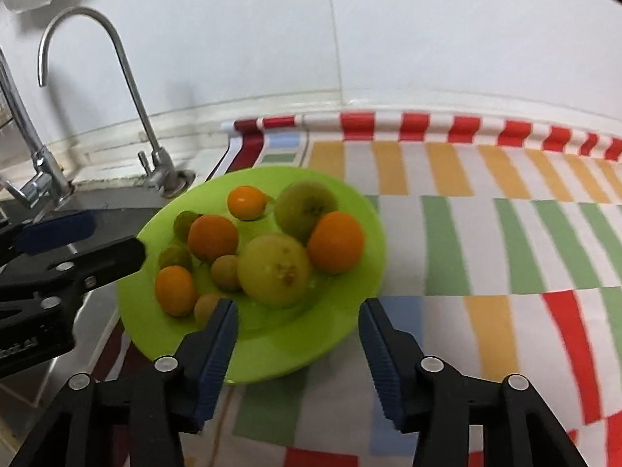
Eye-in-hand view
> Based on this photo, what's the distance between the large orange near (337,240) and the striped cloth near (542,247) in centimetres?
About 19.3 cm
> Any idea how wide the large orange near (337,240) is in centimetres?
About 3.6 cm
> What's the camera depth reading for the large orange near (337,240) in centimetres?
About 19.6 cm
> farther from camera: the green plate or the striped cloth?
The striped cloth
